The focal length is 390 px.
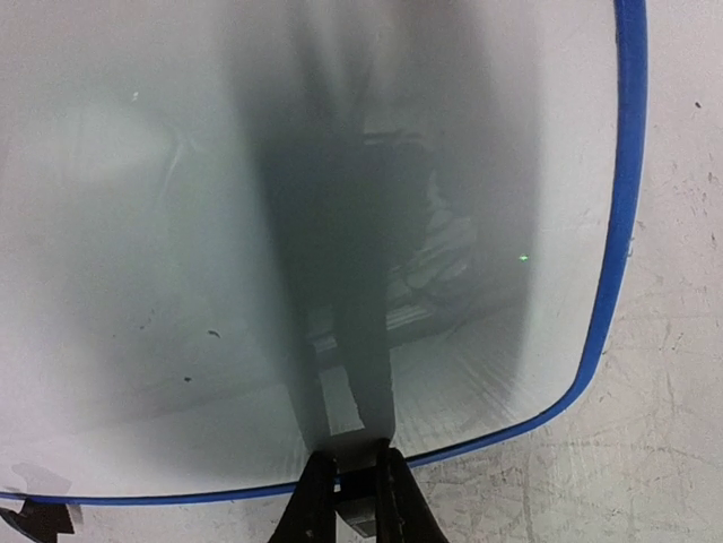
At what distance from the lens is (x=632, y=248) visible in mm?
129

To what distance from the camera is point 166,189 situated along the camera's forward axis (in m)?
0.045

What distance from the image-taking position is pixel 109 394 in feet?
0.223

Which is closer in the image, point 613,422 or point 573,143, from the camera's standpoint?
point 573,143

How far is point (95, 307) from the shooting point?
5.4 centimetres

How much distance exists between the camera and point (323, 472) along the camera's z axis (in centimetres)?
8.4

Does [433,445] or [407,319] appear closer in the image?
[407,319]

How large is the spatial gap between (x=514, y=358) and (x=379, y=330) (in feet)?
0.110

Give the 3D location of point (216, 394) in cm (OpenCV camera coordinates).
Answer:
(-2.7, 2.4, 7.0)

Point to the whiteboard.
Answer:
(170, 226)

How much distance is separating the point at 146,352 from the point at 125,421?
29 millimetres

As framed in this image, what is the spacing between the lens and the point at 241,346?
63mm

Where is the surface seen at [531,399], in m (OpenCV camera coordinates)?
(0.046, 0.033, 0.090)

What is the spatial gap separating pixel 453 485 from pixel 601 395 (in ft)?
0.208

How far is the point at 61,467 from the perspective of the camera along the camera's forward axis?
93mm

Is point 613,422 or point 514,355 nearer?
point 514,355

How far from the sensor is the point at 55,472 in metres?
0.095

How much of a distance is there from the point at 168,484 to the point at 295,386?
7.2cm
